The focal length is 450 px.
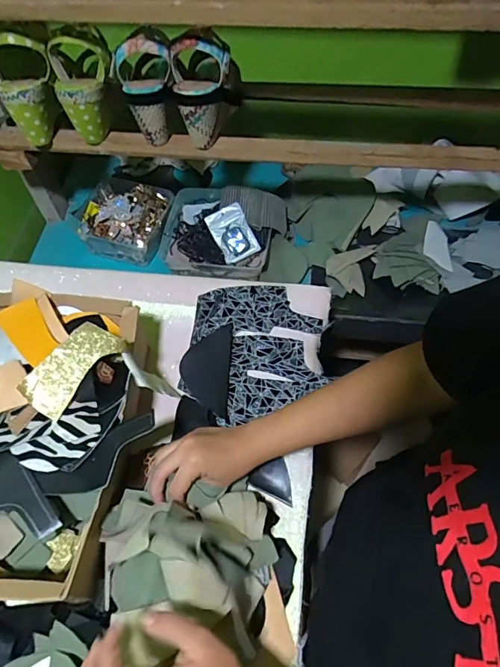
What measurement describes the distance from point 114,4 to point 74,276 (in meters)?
0.353

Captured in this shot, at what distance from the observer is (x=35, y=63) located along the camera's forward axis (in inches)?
25.05

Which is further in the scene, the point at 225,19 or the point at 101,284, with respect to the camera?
the point at 101,284

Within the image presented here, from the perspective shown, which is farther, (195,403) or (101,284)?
(101,284)

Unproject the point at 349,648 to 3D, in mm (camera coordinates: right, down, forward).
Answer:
(69, 217, 308)

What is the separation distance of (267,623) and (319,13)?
25.99 inches

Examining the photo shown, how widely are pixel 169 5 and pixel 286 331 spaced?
1.363 feet

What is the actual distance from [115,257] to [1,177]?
9.69 inches

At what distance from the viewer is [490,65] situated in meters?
0.762

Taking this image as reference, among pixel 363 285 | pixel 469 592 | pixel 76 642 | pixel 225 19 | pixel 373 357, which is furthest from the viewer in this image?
pixel 373 357

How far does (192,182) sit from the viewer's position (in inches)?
39.38

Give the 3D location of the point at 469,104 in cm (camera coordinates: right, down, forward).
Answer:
(35.7, -37.2, 72.5)

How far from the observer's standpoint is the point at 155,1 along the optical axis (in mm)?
499

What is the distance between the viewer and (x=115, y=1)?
0.502 m

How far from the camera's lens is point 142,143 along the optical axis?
0.675m

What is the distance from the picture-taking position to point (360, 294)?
2.692 ft

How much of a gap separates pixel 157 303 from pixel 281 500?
1.083 ft

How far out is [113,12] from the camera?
0.508 metres

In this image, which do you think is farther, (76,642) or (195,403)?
(195,403)

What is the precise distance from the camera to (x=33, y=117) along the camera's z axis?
0.625 meters

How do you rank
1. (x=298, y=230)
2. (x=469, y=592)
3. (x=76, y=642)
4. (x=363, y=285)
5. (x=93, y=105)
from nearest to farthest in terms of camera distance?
(x=469, y=592) < (x=76, y=642) < (x=93, y=105) < (x=363, y=285) < (x=298, y=230)

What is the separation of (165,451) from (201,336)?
196 millimetres

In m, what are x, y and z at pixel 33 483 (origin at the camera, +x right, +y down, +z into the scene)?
(-0.220, 0.152, 0.454)
